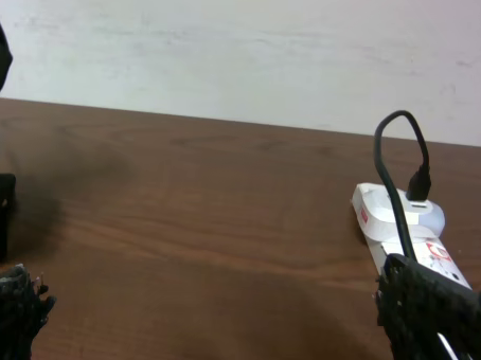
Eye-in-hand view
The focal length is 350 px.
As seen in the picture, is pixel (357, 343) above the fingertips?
no
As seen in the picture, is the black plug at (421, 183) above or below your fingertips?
above
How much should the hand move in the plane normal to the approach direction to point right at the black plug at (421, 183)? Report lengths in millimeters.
213 to the right, then 79 down
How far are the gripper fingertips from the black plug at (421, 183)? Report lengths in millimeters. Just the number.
317
